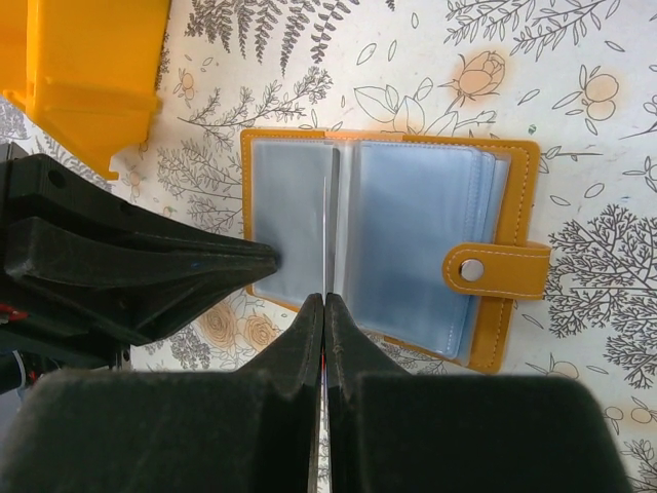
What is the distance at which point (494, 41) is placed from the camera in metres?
0.163

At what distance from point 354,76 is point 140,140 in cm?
17.3

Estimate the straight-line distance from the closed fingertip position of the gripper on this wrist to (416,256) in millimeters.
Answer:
59

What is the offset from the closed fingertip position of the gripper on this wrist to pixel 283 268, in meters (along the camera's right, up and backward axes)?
(-0.025, 0.009, -0.085)

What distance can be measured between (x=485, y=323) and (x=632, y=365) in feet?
0.189

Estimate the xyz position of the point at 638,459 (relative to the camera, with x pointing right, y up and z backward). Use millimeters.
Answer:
(128, -87, -166)

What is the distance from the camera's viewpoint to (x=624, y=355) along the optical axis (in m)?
0.161

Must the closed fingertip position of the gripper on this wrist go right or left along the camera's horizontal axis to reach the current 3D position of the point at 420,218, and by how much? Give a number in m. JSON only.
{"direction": "right", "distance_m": 0.043}

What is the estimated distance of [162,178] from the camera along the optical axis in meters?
0.292

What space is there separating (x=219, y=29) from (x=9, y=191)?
0.492 feet

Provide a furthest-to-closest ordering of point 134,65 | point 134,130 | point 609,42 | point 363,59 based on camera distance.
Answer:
point 134,130 > point 134,65 > point 363,59 > point 609,42

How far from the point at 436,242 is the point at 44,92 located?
0.712 feet

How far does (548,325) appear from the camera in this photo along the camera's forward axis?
0.174m

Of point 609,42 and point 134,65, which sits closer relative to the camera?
point 609,42

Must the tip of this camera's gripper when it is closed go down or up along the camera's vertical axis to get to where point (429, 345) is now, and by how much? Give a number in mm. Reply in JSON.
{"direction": "down", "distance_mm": 25}

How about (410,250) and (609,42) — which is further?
(410,250)

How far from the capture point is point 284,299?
0.787 ft

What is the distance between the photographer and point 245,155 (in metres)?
0.239

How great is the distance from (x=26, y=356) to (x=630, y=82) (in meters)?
0.619

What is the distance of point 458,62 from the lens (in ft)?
0.563

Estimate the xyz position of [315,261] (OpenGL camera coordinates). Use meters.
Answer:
(-0.007, -0.006, -0.221)

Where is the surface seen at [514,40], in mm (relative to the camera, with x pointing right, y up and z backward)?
(74, 84, -159)

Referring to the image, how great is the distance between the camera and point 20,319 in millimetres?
148

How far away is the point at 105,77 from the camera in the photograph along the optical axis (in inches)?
9.33

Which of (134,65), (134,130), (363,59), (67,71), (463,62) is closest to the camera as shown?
(463,62)

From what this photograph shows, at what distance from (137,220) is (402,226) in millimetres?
123

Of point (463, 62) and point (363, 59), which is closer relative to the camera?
point (463, 62)
